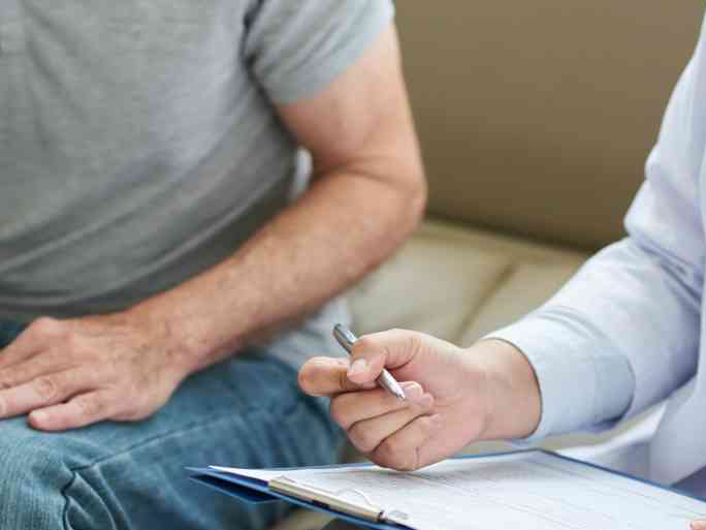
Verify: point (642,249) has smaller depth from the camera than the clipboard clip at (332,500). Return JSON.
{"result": false}
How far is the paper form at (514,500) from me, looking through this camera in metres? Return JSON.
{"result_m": 1.15}
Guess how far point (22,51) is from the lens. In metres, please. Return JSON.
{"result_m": 1.44}
